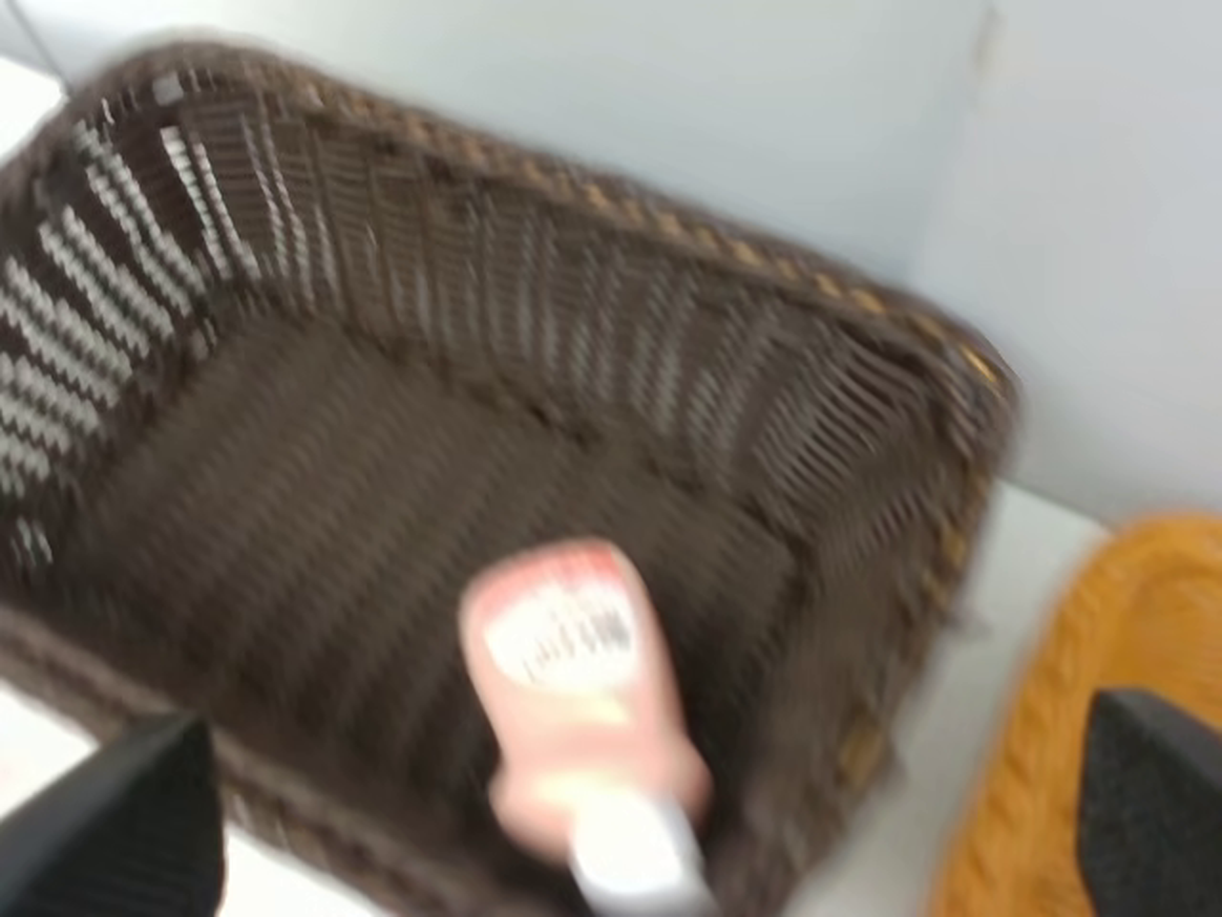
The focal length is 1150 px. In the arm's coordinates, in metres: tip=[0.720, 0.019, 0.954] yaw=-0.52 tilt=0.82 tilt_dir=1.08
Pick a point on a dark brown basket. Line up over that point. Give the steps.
Dark brown basket: at (384, 308)
Going straight down, the gripper lands at: (656, 912)
Gap right in the image ≈ -0.093 m
Gap up in the image ≈ 0.203 m
Image right, in the arm's axes = (cos(yaw), sin(yaw)) = (cos(-0.52), sin(-0.52)) = (0.868, -0.497)
Image up, in the arm's axes = (-sin(yaw), cos(yaw)) = (0.497, 0.868)
Move = gap right * image right + gap up * image up = -0.093 * (0.868, -0.497) + 0.203 * (0.497, 0.868) = (0.020, 0.222) m
Goal = tip + move = (0.720, 0.019) + (0.020, 0.222) = (0.740, 0.241) m
Length of the move = sqrt(0.020^2 + 0.222^2) = 0.223 m
Already lined up (within 0.02 m)? 0.223 >= 0.02, so no
